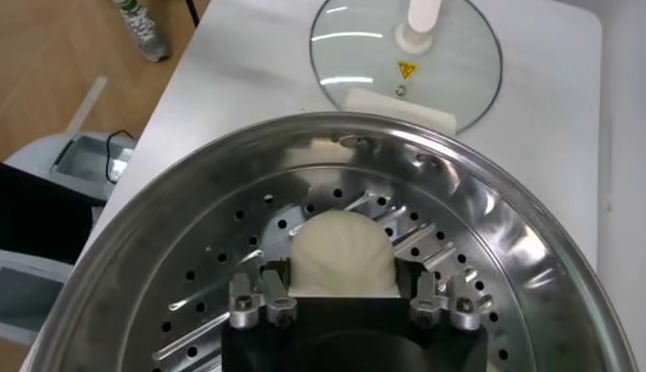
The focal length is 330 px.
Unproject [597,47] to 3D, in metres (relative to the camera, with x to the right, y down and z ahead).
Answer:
(0.441, -0.222, 0.525)

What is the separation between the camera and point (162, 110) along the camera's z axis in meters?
0.443

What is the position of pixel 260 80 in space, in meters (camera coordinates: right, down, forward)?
(-0.086, -0.147, 0.464)

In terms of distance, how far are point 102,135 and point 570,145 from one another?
1.140 meters

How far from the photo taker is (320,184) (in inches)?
10.35

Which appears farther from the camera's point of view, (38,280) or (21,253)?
(38,280)

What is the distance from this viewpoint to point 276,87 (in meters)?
0.461

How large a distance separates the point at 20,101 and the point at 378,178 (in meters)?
1.552

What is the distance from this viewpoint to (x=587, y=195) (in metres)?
0.442

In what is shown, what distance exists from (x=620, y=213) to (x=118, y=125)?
1.418 meters

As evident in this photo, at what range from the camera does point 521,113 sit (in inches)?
18.73

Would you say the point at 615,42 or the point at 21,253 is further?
the point at 21,253

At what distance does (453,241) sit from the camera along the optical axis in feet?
0.834

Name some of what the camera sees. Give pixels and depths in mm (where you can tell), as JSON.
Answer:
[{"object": "baozi", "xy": [342, 251]}, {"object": "perforated floor", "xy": [191, 273], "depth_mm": 243}]

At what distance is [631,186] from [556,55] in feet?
0.756

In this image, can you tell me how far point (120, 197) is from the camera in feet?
1.327

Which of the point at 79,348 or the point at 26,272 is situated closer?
the point at 79,348

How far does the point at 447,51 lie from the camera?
486 mm
